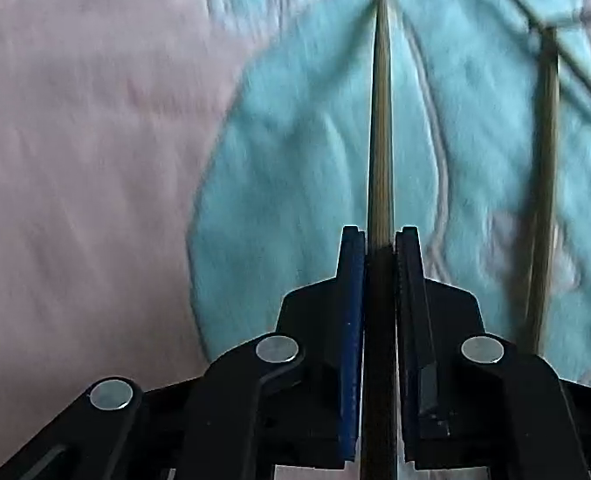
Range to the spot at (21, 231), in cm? I'd estimate 19.5 cm.
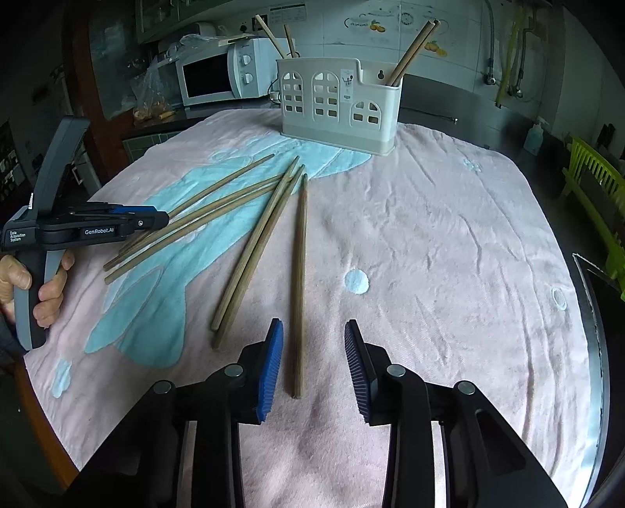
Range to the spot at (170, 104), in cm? I'd estimate 84.9 cm.
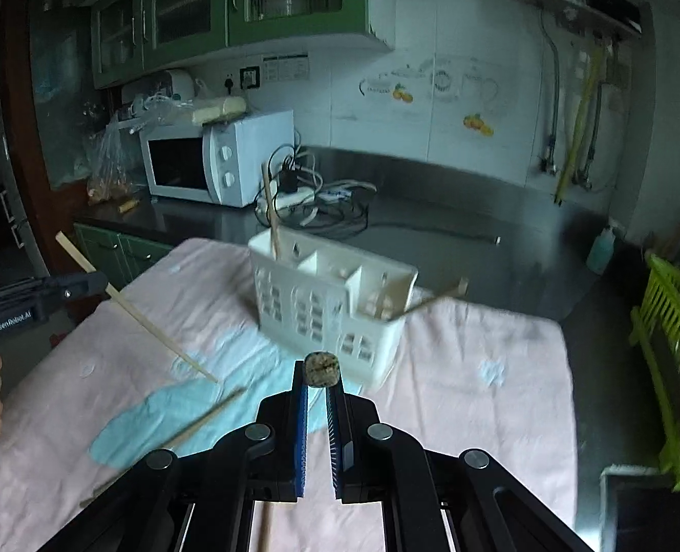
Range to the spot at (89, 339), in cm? I'd estimate 39.0 cm.
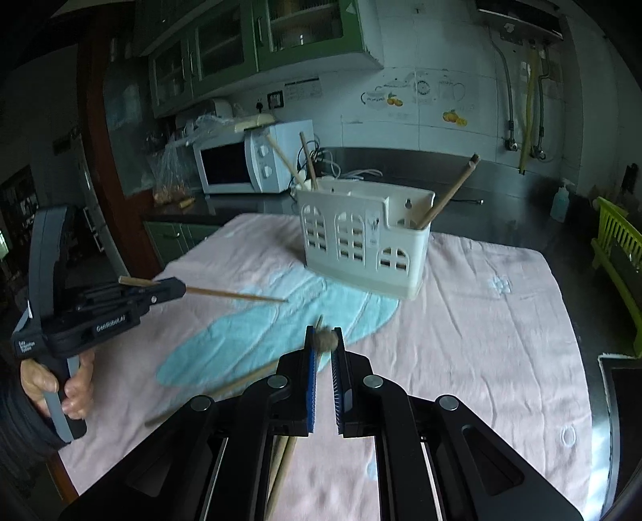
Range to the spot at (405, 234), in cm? I'd estimate 28.6 cm.
